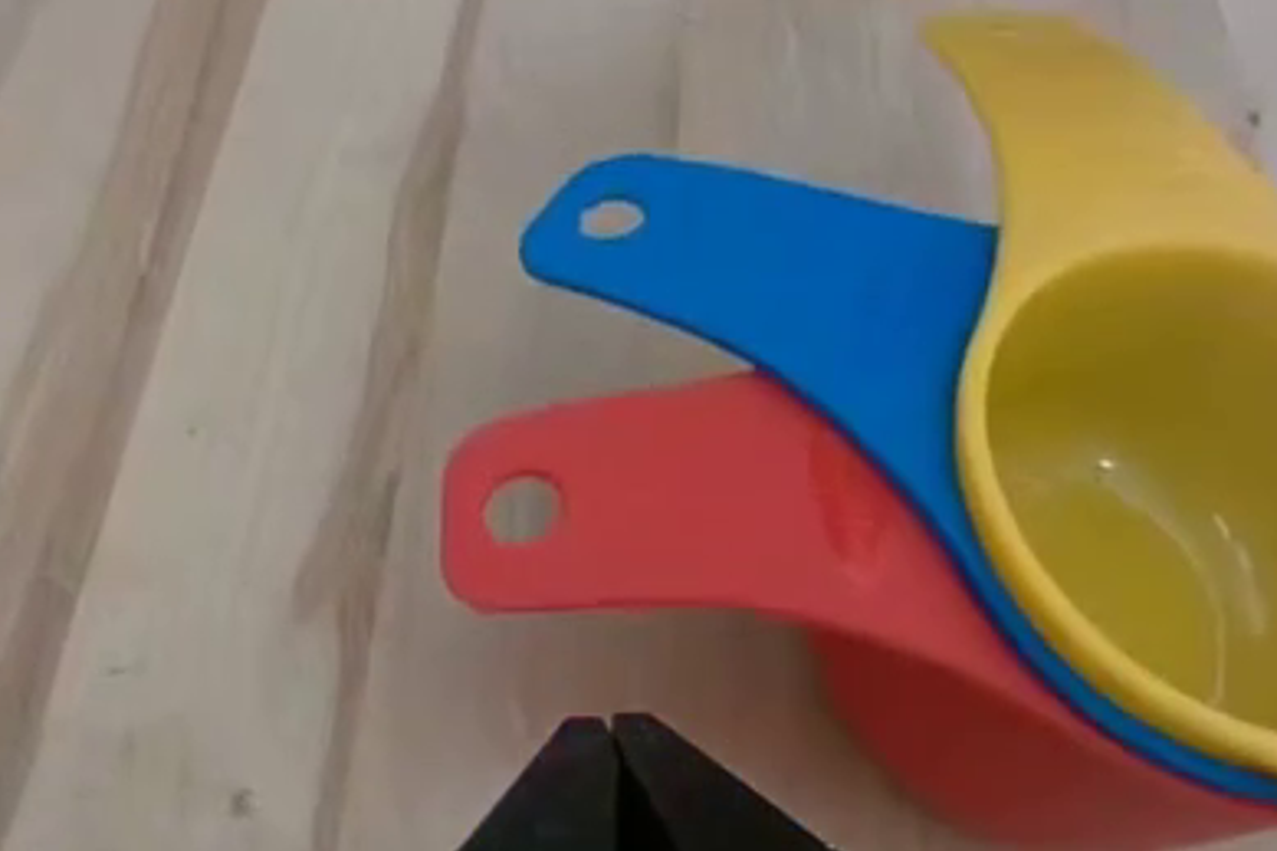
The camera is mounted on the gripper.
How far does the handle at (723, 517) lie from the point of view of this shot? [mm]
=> I'd say 134 mm.
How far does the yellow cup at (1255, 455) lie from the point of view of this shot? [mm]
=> I'd say 158 mm.
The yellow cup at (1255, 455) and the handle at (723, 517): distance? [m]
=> Somewhere around 0.089 m.
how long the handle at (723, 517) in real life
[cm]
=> I'd put the handle at (723, 517) at 6.0 cm.
